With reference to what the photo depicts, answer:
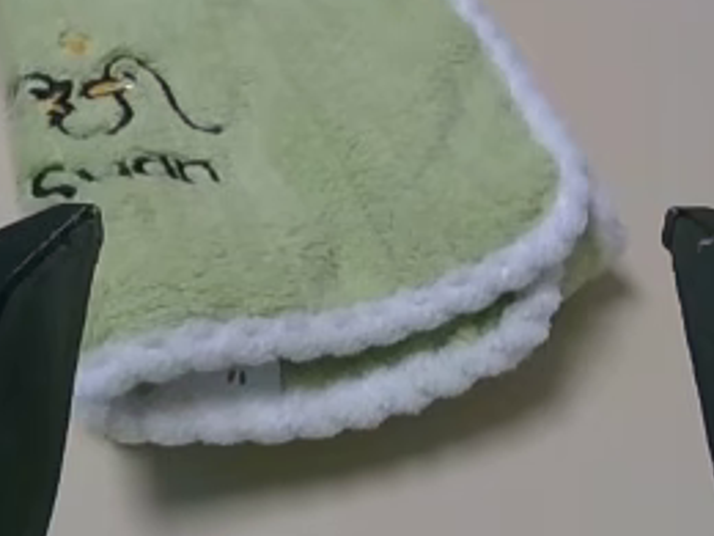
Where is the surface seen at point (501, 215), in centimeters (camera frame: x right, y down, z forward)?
(3.0, -1.1, 23.5)

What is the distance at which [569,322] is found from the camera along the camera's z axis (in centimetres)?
24.7

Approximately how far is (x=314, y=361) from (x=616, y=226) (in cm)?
8.1

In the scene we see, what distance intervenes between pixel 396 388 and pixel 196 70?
0.093 meters

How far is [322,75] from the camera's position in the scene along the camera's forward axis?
26.1 centimetres

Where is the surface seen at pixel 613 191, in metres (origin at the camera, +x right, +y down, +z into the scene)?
(0.063, -0.019, 0.276)

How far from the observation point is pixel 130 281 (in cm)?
20.9

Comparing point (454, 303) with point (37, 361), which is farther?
point (454, 303)

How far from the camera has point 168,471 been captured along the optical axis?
8.36 inches

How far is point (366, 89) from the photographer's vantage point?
258 millimetres

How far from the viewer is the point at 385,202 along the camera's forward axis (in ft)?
0.770

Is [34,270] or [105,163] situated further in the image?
[105,163]

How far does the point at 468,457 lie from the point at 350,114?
0.082 meters

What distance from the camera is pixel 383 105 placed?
0.836ft

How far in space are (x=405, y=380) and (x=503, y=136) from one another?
6.5 centimetres

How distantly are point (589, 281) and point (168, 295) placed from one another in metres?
0.098

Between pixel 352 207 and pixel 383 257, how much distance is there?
0.047ft

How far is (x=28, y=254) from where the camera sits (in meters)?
0.104

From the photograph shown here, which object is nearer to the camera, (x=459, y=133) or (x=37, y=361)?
(x=37, y=361)

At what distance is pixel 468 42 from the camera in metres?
0.271

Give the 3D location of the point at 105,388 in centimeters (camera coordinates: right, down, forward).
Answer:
(-4.5, 2.2, 19.6)
